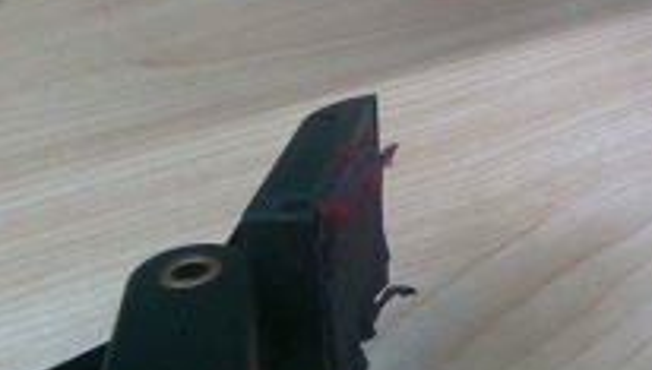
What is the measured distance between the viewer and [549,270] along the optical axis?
0.514 ft

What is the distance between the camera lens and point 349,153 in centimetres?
9.1

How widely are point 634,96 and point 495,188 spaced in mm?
54

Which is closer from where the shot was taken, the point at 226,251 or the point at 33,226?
the point at 226,251

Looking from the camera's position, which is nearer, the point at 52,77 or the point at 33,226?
the point at 33,226

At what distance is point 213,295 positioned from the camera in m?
0.07

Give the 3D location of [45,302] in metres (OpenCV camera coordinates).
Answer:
(-0.060, 0.025, 0.167)

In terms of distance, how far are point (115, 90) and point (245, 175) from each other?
1.98 inches

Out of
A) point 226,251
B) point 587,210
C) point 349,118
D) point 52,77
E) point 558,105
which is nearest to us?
point 226,251

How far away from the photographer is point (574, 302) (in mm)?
151

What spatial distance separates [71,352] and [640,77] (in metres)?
0.16

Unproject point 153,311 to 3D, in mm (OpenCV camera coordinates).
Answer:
(-16, 12, 71)

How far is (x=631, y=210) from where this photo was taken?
16.4 cm

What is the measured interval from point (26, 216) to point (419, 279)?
0.10 m

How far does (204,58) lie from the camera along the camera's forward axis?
0.688ft

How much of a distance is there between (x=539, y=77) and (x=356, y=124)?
11.4 cm

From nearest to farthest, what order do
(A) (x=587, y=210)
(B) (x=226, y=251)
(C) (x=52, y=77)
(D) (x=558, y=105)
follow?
1. (B) (x=226, y=251)
2. (A) (x=587, y=210)
3. (D) (x=558, y=105)
4. (C) (x=52, y=77)

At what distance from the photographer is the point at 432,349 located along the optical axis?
0.15 metres

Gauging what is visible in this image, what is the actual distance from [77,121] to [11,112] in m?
0.02

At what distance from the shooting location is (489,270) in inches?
6.25

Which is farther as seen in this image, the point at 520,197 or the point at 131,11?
the point at 131,11

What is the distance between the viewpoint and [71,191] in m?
0.18

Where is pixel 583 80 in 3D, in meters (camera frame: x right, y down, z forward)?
(0.076, -0.031, 0.191)
